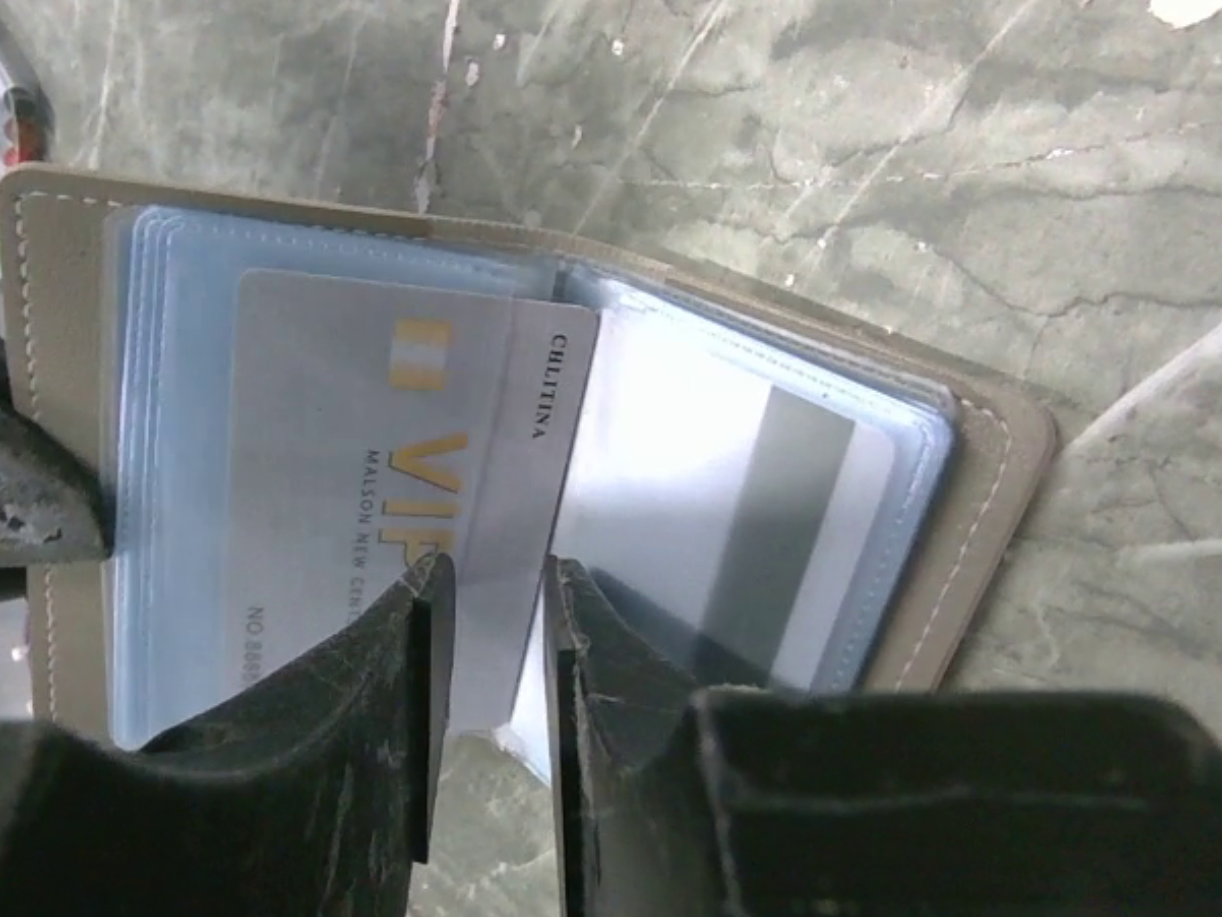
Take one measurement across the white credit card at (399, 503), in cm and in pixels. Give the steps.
Real span ≈ 5.3 cm
Endpoints: (229, 482), (552, 523)
Span in pixels = √((552 − 229)² + (523 − 482)²) = 326 px
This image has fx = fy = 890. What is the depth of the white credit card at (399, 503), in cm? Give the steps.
Depth = focal length × real span ÷ span in pixels = 890 × 5.3 ÷ 326 = 14.5 cm
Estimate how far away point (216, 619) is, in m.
0.145
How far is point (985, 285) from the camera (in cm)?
10.5
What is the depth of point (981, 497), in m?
0.106
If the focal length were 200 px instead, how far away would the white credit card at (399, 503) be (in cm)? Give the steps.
Depth = focal length × real span ÷ span in pixels = 200 × 5.3 ÷ 326 = 3.3 cm
